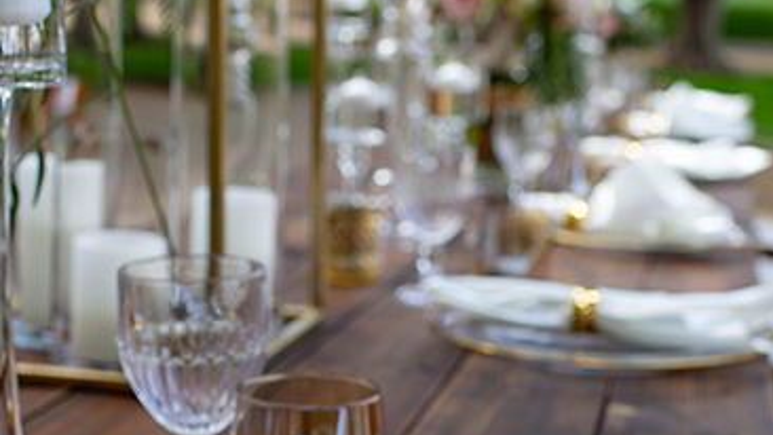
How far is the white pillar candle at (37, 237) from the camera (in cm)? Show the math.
Opposite edges: (34, 154), (31, 344)
True size ≈ 19.1 cm
Size in pixels = √((34 − 31)² + (344 − 154)²) = 190 px
Focal length ≈ 1470 px
Distance = focal length × true size ÷ size in pixels = 1470 × 19.1 ÷ 190 = 147.8 cm
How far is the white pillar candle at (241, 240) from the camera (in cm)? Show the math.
Opposite edges: (270, 190), (270, 296)
True size ≈ 11.2 cm
Size in pixels = 296 − 190 = 106 px
Distance = focal length × true size ÷ size in pixels = 1470 × 11.2 ÷ 106 = 155.3 cm
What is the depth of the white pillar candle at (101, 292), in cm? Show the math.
Opposite edges: (115, 229), (115, 365)
True size ≈ 12.7 cm
Size in pixels = 365 − 229 = 136 px
Distance = focal length × true size ÷ size in pixels = 1470 × 12.7 ÷ 136 = 137.3 cm
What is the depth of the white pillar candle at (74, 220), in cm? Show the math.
Opposite edges: (68, 159), (68, 307)
True size ≈ 15.2 cm
Size in pixels = 307 − 159 = 148 px
Distance = focal length × true size ÷ size in pixels = 1470 × 15.2 ÷ 148 = 151.0 cm
